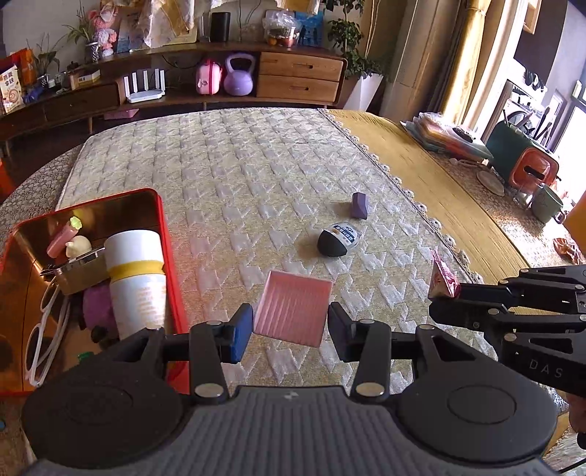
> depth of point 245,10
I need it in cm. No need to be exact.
127 cm.
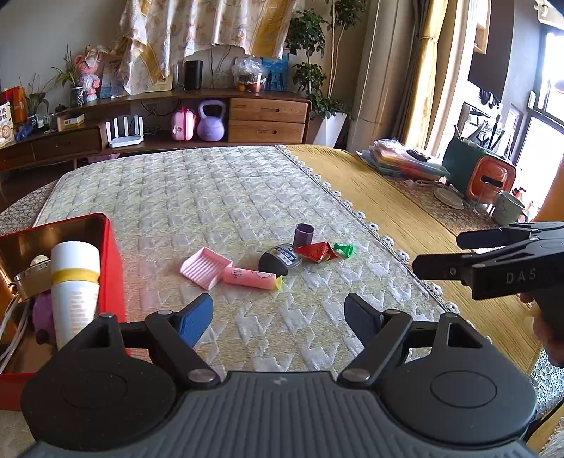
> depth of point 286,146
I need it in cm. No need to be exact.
64 cm.
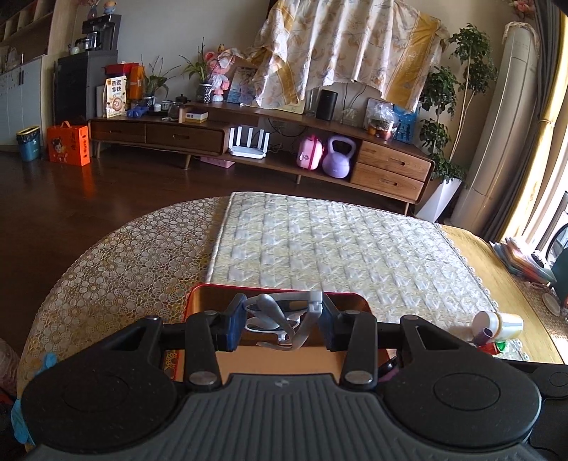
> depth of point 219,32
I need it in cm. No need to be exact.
143 cm.
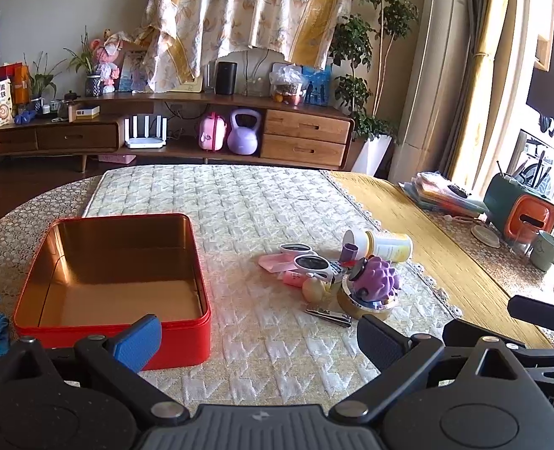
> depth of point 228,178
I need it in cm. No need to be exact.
66 cm.
